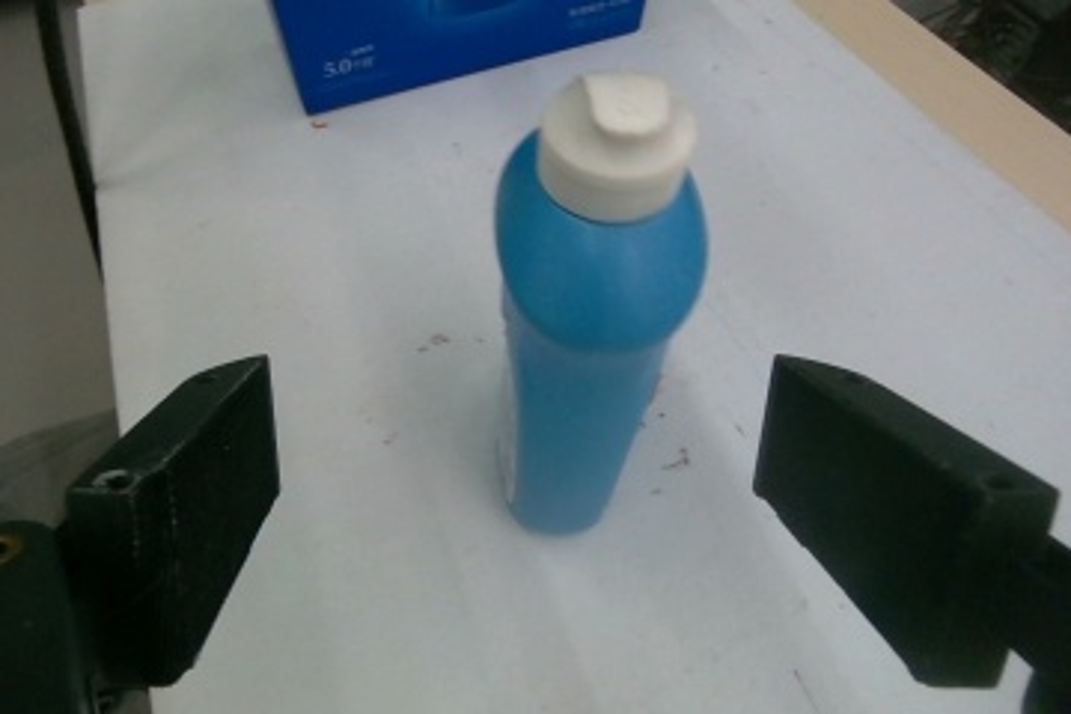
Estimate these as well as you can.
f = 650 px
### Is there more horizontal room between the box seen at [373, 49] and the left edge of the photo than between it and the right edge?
no

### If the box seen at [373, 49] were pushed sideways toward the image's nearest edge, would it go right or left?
left

